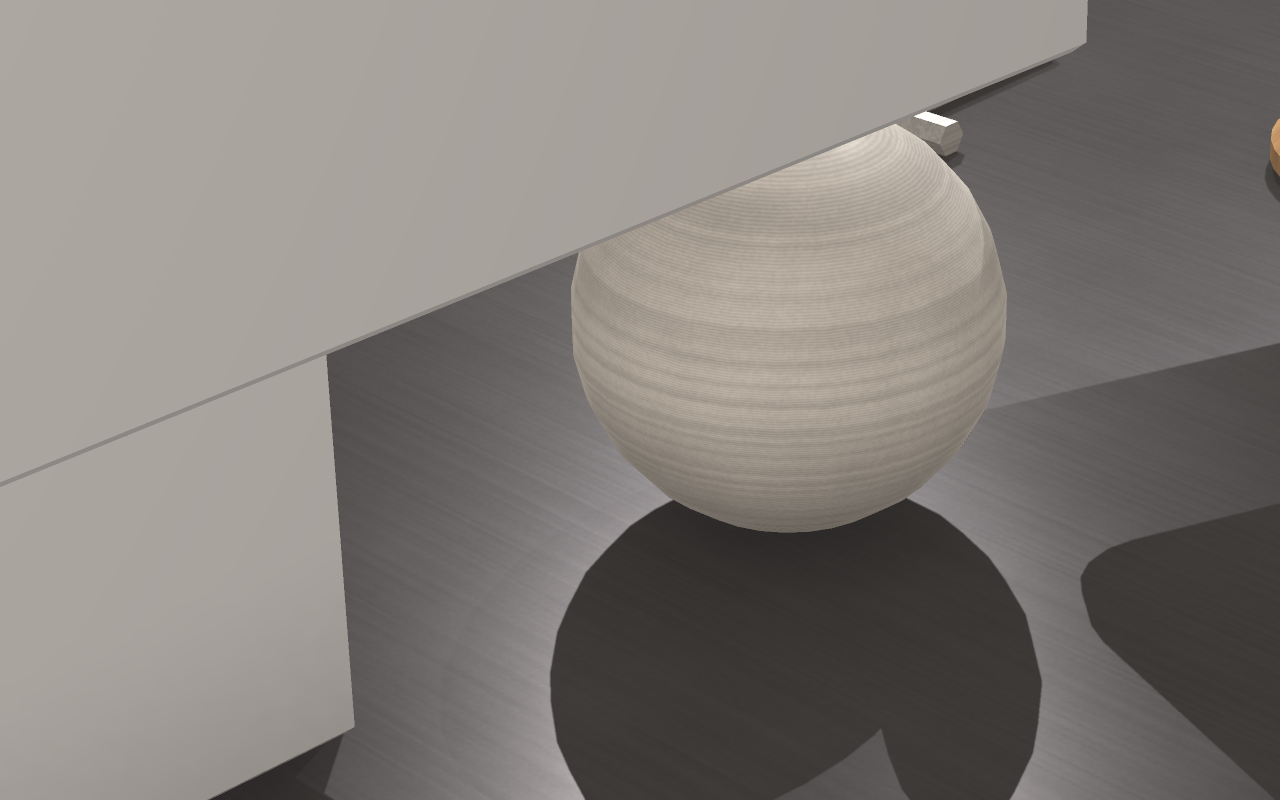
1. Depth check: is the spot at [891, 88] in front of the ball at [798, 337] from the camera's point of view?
Yes.
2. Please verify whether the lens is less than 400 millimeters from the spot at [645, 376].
No.
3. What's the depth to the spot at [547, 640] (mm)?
523 millimeters.
